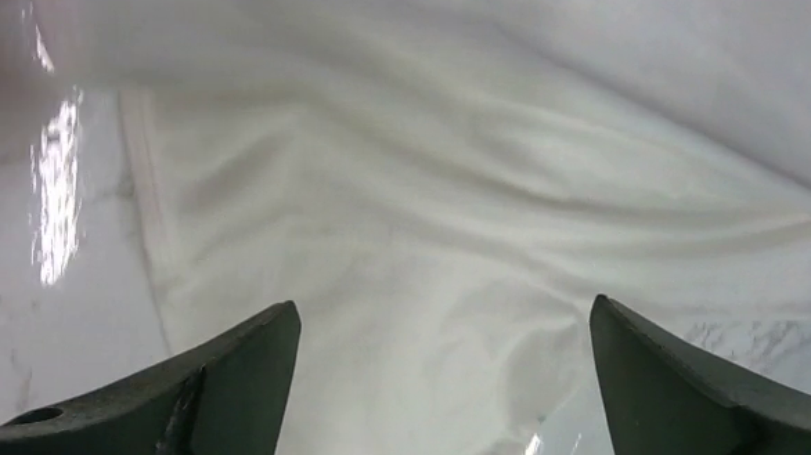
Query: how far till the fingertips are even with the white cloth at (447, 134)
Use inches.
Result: I'd say 4.4 in.
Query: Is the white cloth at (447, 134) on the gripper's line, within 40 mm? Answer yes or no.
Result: yes
